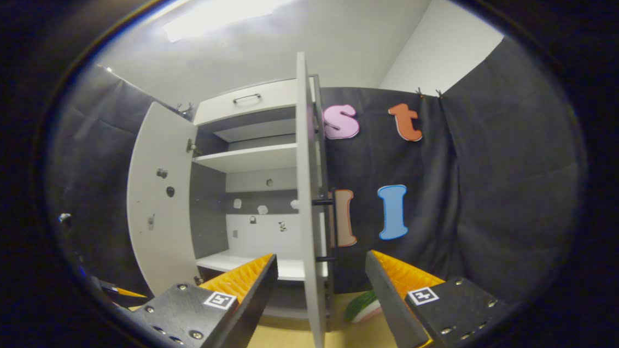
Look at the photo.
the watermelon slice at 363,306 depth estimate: 46.1 cm.
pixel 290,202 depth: 76.8 cm.
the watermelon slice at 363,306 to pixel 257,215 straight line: 64.7 cm.
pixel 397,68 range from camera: 160.2 cm.
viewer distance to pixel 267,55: 157.5 cm.
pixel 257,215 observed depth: 77.1 cm.
